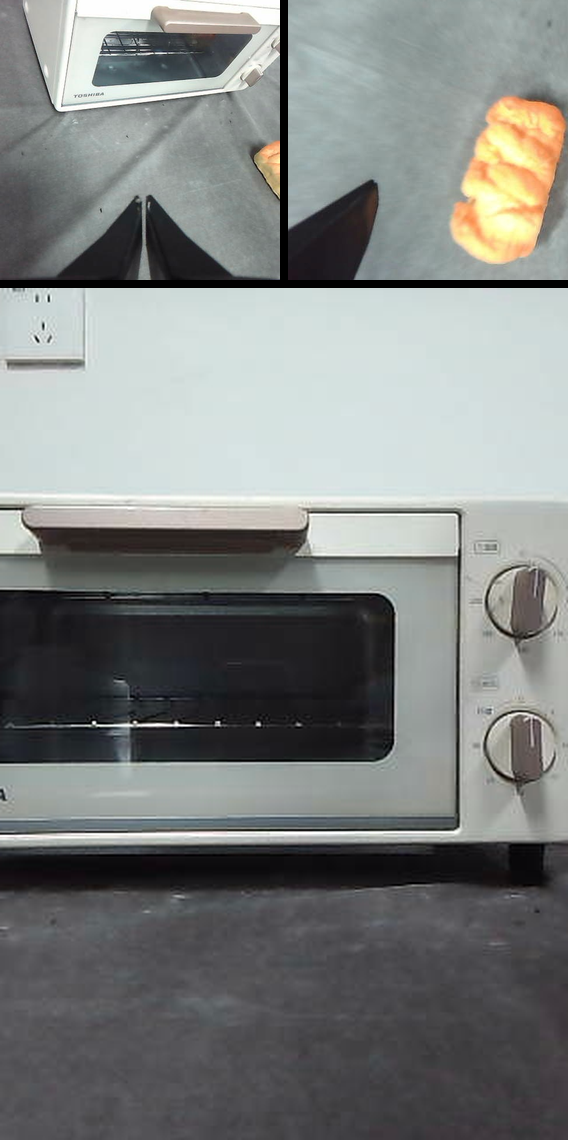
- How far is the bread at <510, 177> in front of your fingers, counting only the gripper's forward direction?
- The fingertips would draw even with the bread at <510, 177> after a forward move of 8.4 cm.
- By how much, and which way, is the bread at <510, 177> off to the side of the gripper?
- The lateral shift required before the jaws line up with the bread at <510, 177> is 1.9 cm right.
